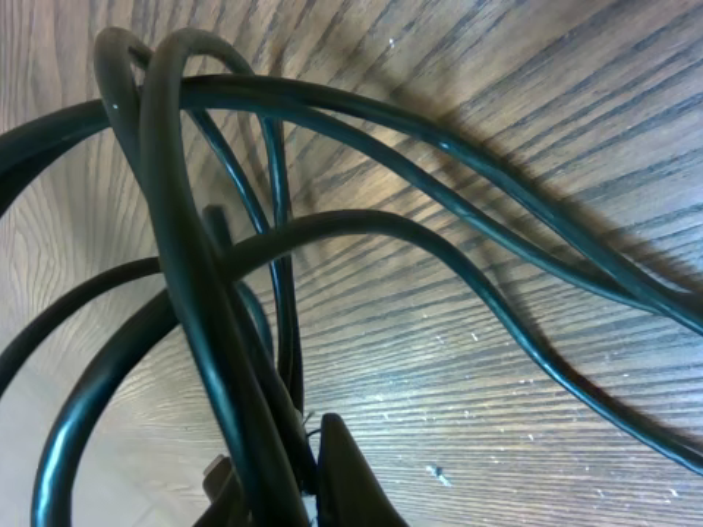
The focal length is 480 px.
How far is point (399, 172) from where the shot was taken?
121 mm

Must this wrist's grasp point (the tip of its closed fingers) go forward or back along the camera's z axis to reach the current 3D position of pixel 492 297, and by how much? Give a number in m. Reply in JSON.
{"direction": "forward", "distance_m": 0.039}

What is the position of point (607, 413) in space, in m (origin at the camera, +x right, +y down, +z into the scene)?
(0.071, 0.042, 0.137)

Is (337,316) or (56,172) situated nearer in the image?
(337,316)

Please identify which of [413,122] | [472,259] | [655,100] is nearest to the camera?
[655,100]

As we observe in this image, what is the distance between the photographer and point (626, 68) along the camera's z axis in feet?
0.29

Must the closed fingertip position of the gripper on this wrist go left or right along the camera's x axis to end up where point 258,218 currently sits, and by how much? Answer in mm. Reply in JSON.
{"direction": "left", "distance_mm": 25}

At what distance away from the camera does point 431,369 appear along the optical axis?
0.17 metres

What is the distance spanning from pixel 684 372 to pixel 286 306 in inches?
4.34

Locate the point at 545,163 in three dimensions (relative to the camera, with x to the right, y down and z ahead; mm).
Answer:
(42, -22, 108)

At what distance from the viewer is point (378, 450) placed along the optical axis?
0.737 feet

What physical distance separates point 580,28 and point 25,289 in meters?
0.49

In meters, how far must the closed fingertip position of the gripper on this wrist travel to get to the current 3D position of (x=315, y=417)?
0.15

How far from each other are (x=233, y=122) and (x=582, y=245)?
0.353 ft

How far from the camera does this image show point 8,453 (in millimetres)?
655

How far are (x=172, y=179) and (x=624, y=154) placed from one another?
0.09 metres

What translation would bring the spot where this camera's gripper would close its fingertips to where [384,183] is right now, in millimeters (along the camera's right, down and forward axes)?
(16, -57, 39)

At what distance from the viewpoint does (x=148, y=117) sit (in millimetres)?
67

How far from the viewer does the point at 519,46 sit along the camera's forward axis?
9.7cm

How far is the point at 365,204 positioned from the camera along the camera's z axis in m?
0.14

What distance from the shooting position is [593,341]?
0.13 metres

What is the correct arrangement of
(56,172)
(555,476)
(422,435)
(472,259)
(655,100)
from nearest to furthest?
(655,100), (472,259), (555,476), (422,435), (56,172)

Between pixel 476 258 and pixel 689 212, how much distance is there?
0.156 feet

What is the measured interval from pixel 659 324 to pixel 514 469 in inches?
3.43

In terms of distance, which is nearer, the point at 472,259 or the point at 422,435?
the point at 472,259

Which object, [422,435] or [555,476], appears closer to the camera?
[555,476]

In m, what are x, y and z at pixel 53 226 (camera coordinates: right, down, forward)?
(-0.192, -0.024, 0.291)
